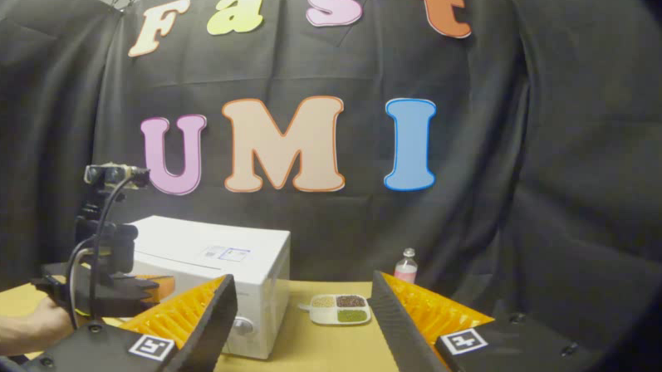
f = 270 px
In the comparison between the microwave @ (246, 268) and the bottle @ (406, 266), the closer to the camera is the microwave.
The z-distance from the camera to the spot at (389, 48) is seventy-four centimetres.
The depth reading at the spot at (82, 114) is sixty-nine centimetres.
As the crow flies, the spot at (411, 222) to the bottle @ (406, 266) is nineteen centimetres.
